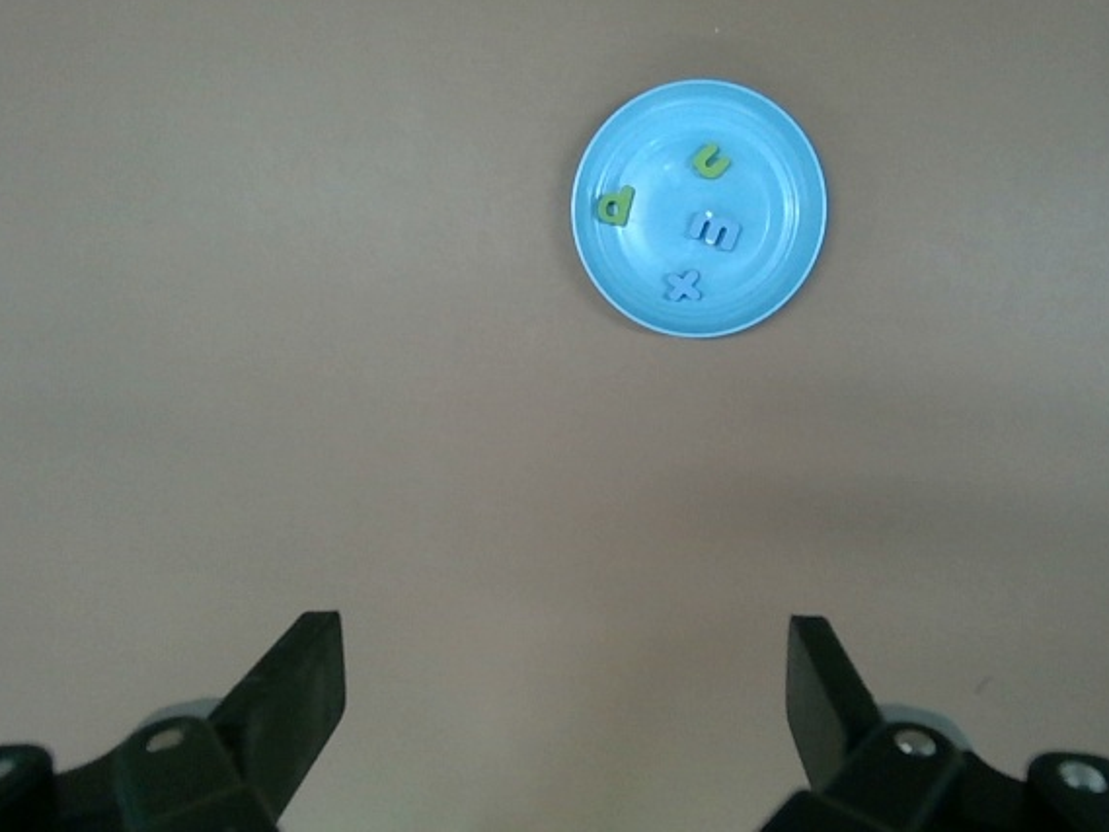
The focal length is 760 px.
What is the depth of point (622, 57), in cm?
60.5
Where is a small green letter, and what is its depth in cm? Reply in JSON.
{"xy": [616, 203], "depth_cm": 60.9}
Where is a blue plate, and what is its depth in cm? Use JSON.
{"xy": [698, 193], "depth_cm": 61.0}
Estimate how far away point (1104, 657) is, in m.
0.651
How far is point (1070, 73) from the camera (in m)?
0.594
